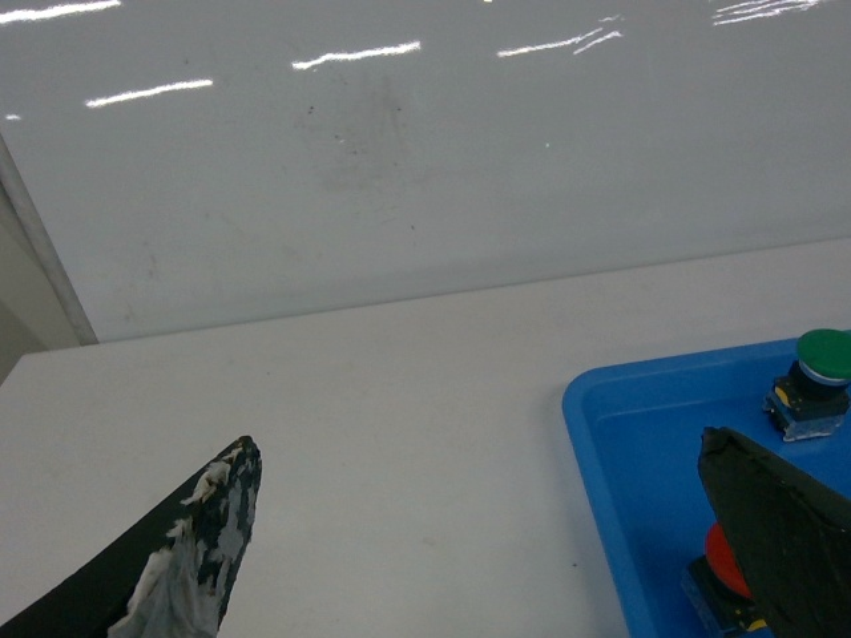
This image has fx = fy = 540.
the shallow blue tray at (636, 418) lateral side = right
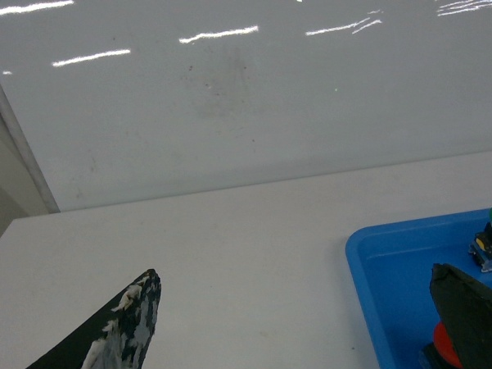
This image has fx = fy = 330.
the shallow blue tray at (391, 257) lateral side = right
